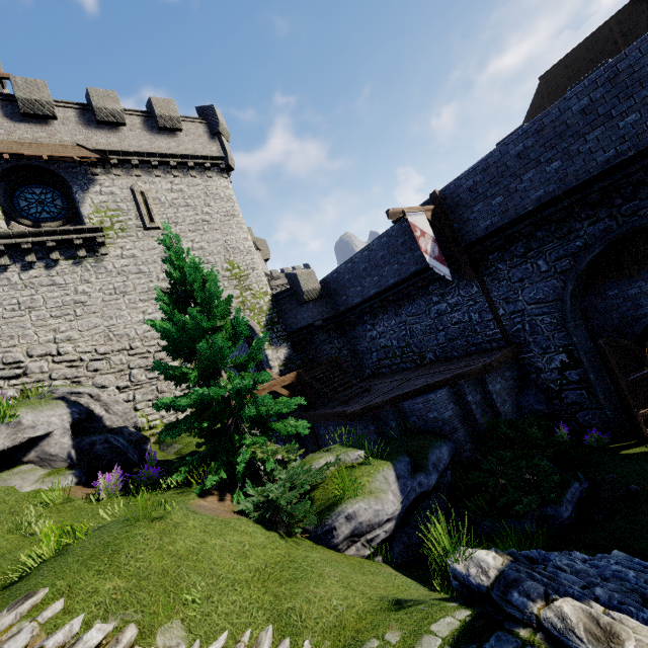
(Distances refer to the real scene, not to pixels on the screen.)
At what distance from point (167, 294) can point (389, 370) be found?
1301 cm

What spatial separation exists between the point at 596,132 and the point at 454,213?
15.6 ft

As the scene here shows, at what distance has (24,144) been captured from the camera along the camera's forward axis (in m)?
14.9

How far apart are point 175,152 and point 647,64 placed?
66.6 ft

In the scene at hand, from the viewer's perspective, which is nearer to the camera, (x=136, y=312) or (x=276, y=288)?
(x=136, y=312)

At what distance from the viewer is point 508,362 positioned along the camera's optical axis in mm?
12945

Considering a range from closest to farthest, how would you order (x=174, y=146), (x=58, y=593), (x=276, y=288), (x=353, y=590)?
(x=58, y=593) → (x=353, y=590) → (x=174, y=146) → (x=276, y=288)

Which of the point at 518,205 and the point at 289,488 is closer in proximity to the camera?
the point at 289,488

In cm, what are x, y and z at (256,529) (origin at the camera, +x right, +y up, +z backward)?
(-125, -382, -604)

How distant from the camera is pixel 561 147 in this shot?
10.1m

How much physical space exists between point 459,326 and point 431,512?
28.3 ft

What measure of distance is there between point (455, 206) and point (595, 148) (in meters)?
4.53

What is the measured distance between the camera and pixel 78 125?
16.5m

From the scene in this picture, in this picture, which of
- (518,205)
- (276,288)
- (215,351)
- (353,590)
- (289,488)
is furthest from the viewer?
(276,288)

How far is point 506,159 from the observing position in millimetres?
11320

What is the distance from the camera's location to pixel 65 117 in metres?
16.3

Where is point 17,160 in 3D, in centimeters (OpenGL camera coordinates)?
(-1419, 758, -1502)

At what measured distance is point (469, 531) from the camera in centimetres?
830

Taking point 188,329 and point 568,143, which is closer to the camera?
point 188,329

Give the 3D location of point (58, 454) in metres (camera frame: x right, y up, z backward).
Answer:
(-6.99, -3.42, -8.52)

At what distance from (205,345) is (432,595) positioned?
6828 millimetres

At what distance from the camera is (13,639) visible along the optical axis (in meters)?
3.54

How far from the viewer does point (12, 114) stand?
49.6 feet
